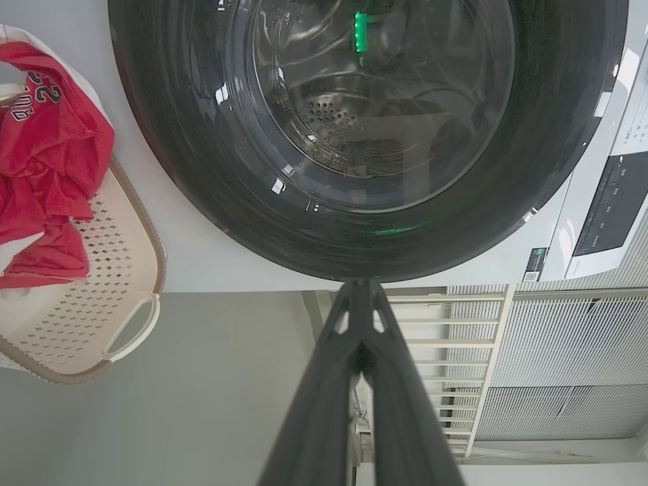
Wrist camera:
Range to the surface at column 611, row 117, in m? 0.329 meters
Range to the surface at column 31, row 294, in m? 0.436 meters
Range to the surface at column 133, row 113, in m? 0.372 meters
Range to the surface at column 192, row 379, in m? 0.811 meters
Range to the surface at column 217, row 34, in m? 0.333 meters
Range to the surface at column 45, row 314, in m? 0.451 meters
